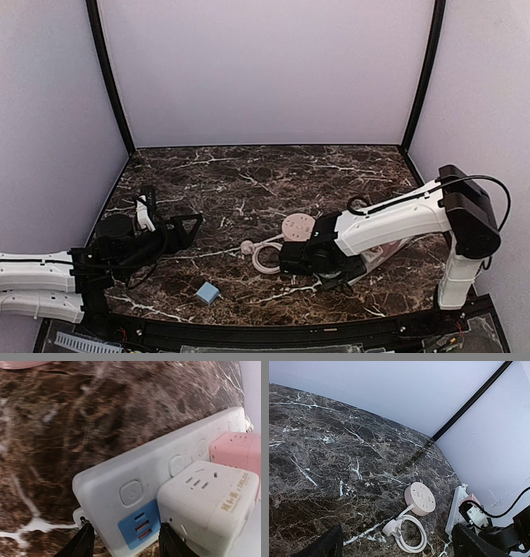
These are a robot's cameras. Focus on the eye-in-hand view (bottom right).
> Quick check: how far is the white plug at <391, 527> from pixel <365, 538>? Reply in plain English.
The real-world distance between the white plug at <391, 527> and pixel <365, 538> is approximately 5.5 cm.
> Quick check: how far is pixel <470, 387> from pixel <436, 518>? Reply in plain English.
The real-world distance between pixel <470, 387> and pixel <436, 518> is approximately 78.8 cm.
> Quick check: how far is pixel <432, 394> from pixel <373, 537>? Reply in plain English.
The real-world distance between pixel <432, 394> and pixel <373, 537> is approximately 70.9 cm.
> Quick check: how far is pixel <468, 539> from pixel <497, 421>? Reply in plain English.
The real-world distance between pixel <468, 539> and pixel <497, 421> is approximately 87.4 cm.
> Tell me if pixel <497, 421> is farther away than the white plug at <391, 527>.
Yes.
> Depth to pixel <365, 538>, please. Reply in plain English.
In camera coordinates, pixel <365, 538> has a depth of 23.6 cm.
